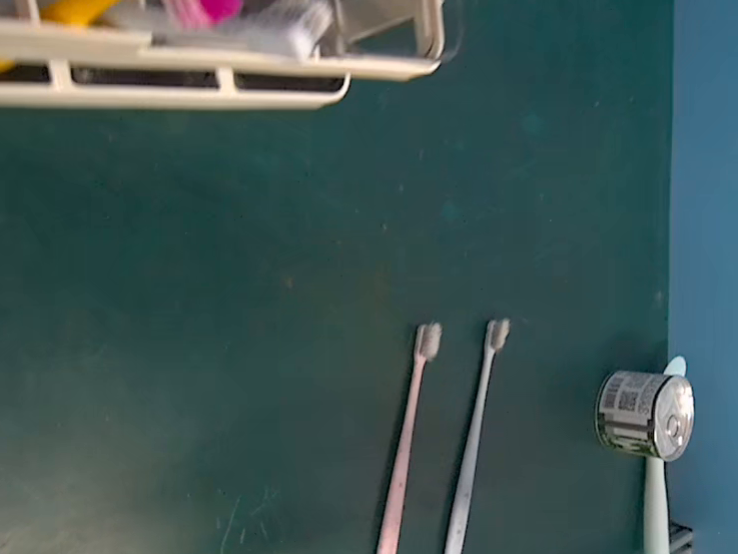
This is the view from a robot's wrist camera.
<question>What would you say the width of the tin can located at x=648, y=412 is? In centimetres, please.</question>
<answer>9.1 cm</answer>
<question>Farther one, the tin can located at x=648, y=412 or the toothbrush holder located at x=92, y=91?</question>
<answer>the tin can</answer>
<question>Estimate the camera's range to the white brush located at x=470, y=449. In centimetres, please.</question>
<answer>51.0 cm</answer>
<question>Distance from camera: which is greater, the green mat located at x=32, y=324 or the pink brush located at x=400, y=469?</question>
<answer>the pink brush</answer>
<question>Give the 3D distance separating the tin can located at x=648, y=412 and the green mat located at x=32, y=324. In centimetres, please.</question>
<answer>47.0 cm</answer>
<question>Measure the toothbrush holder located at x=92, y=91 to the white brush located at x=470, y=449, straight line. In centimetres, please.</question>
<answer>32.5 cm</answer>
